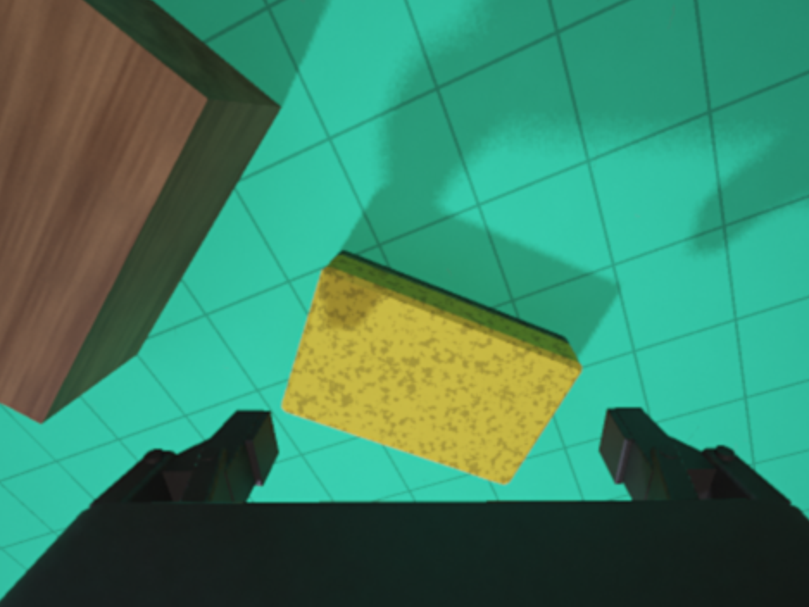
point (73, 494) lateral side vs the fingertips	Left.
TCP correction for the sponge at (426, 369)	Left: 0.4 centimetres / up: 0.5 centimetres.
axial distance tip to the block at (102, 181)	0.8 centimetres.
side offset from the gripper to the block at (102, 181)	Left: 9.0 centimetres.
